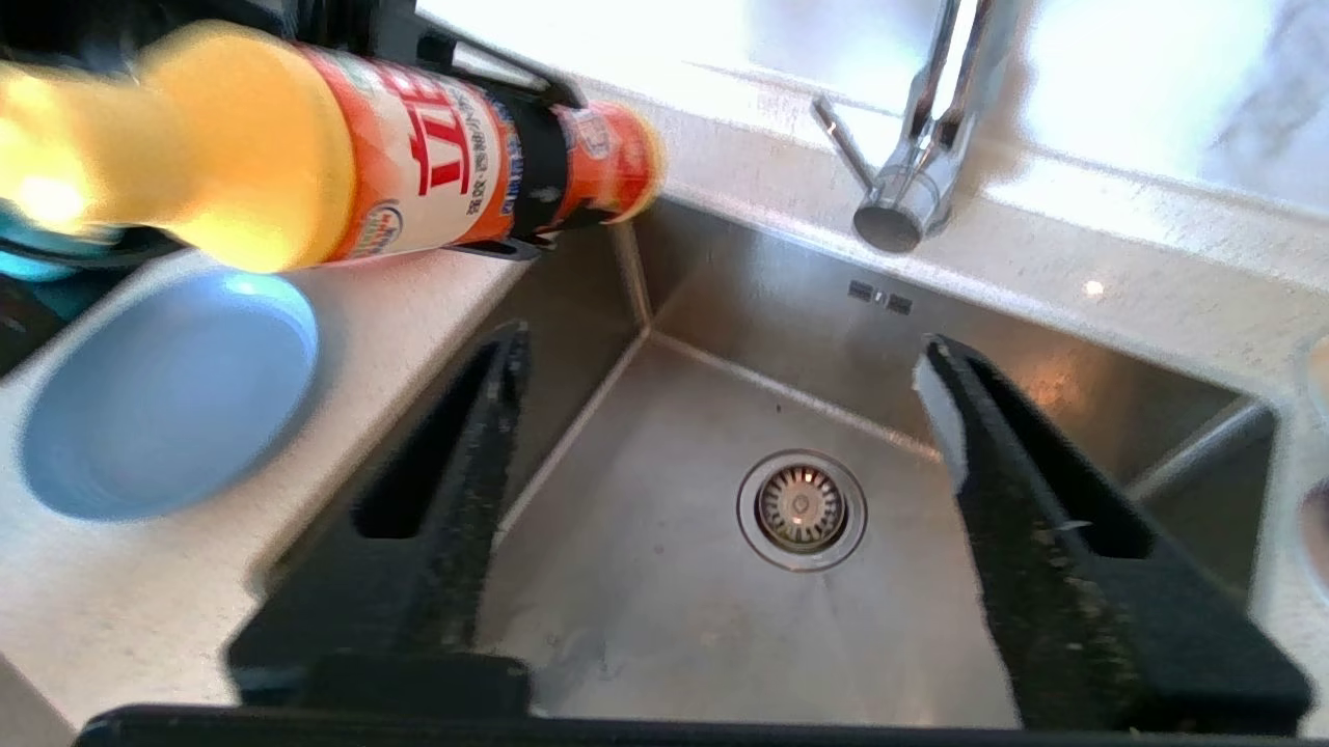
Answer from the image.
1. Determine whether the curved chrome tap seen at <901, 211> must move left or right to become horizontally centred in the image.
Left.
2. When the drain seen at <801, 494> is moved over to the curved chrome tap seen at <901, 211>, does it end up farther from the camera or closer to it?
Closer.
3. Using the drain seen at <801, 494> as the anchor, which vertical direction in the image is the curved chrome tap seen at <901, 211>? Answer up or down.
Up.
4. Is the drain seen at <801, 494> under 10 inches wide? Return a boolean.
True
